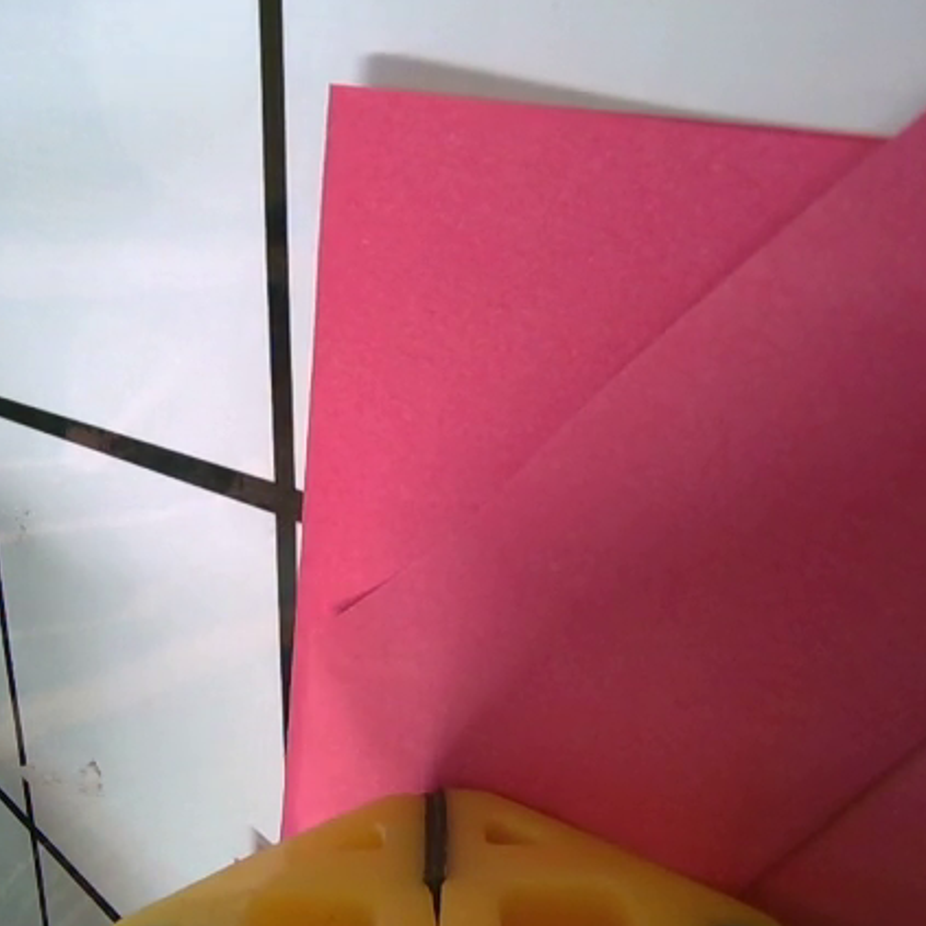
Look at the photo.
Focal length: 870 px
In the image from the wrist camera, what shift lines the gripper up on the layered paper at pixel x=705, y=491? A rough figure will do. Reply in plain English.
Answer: Aligning the claw with the layered paper at pixel x=705, y=491 in the gripper's frame takes 2 cm right and 4 cm up.
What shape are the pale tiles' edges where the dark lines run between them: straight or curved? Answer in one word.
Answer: Straight
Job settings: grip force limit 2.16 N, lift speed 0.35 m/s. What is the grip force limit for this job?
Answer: 2.16 N
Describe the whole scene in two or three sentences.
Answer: A large pink sheet of folded or layered paper lies on a pale, shiny surface crossed by dark lines. A yellow gripper with a dark line down its middle shows at the bottom edge. Shadows fall across the lower right part of the pink paper.
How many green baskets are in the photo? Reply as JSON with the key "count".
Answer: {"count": 0}
